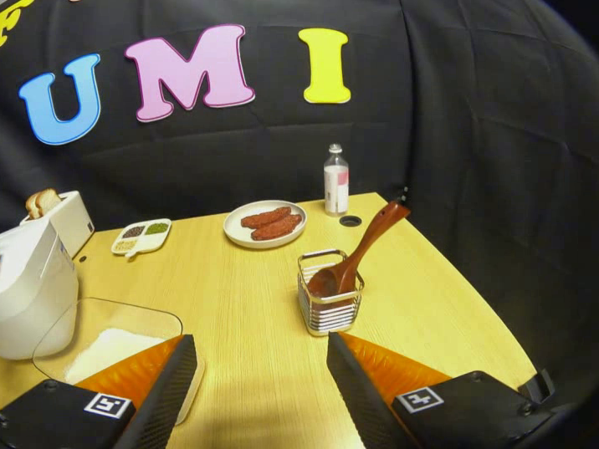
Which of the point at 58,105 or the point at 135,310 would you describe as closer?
the point at 135,310

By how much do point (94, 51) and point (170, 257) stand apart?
2.458 feet

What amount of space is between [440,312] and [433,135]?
789 mm

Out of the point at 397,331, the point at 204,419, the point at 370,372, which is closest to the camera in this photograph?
the point at 370,372

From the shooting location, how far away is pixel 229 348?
13.80 inches

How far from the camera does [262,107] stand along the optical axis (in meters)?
0.737

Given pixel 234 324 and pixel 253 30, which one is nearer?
pixel 234 324

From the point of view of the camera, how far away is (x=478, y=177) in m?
0.770

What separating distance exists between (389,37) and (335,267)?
0.970 m

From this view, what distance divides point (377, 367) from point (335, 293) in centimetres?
25.7

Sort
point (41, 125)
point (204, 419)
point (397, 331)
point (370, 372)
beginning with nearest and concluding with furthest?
1. point (370, 372)
2. point (204, 419)
3. point (397, 331)
4. point (41, 125)

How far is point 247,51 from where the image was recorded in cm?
62.7

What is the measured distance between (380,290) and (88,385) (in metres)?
0.454

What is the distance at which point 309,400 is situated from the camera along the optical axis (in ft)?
0.888

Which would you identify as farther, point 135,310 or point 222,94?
point 222,94

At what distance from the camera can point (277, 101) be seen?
74.3 centimetres

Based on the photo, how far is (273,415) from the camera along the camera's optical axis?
0.250 metres

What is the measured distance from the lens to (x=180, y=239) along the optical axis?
0.639 m

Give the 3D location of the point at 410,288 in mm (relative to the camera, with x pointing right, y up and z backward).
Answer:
(205, -129, -448)

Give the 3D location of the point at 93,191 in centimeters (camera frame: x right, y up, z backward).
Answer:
(-65.7, 12.4, -67.2)

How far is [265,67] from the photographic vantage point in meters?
0.673

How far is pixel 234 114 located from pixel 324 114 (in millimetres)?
292

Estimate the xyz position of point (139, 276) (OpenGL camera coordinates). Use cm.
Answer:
(-34.4, -13.2, -50.0)
